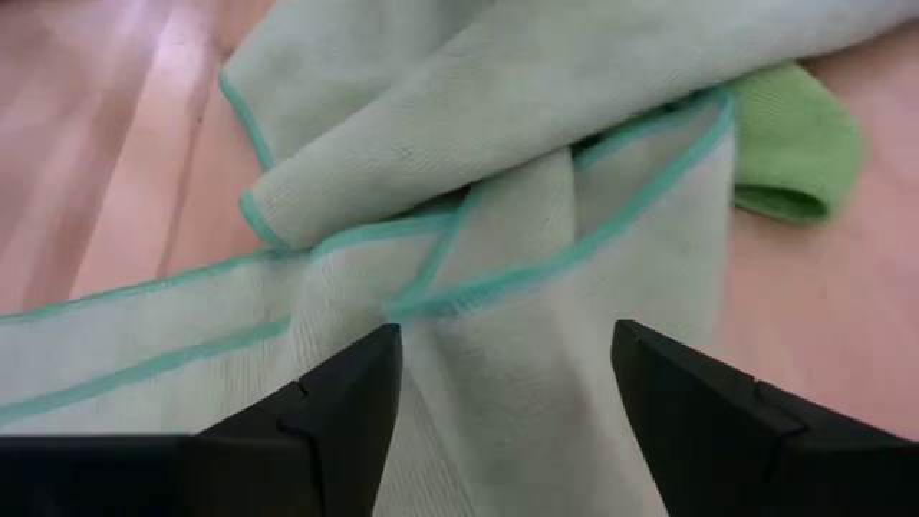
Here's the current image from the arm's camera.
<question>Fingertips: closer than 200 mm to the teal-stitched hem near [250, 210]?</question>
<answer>yes</answer>
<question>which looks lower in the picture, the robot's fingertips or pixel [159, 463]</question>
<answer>pixel [159, 463]</answer>
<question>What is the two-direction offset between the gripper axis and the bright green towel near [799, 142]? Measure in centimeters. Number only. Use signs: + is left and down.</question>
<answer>[-11.6, -3.7]</answer>
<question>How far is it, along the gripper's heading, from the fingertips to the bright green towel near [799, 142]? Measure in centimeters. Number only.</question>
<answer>8.2</answer>
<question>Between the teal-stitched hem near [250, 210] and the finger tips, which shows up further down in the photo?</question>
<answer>the finger tips</answer>
